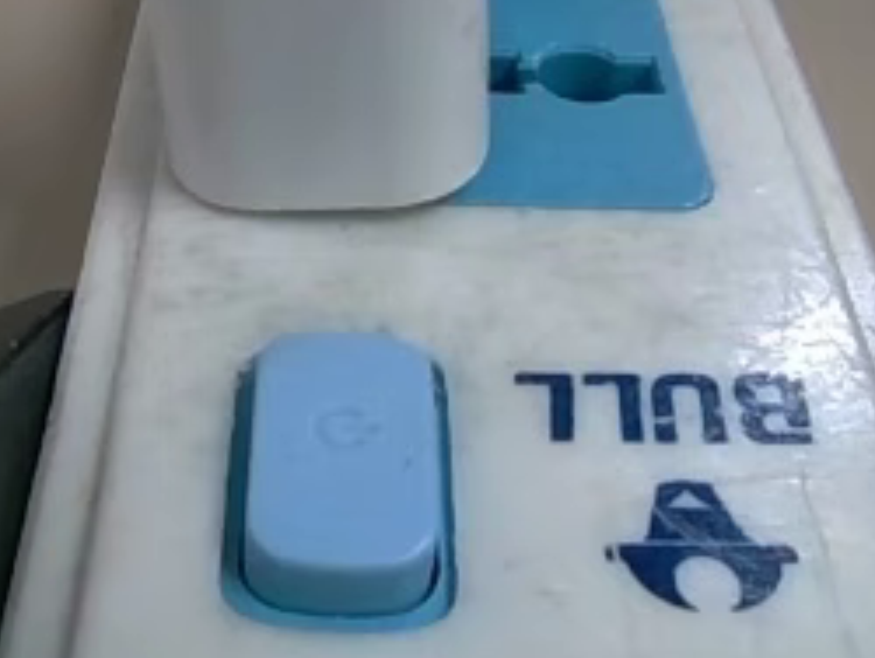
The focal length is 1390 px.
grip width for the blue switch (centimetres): 1.2
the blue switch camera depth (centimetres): 7.4
